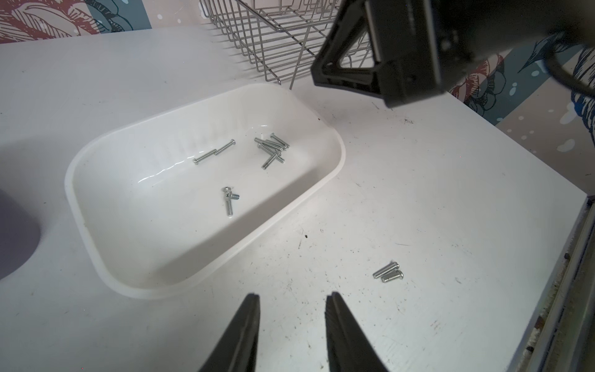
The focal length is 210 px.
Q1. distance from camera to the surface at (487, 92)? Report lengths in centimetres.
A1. 49.4 cm.

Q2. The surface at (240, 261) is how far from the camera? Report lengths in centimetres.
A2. 22.0 cm.

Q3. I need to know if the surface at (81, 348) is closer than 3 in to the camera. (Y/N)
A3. N.

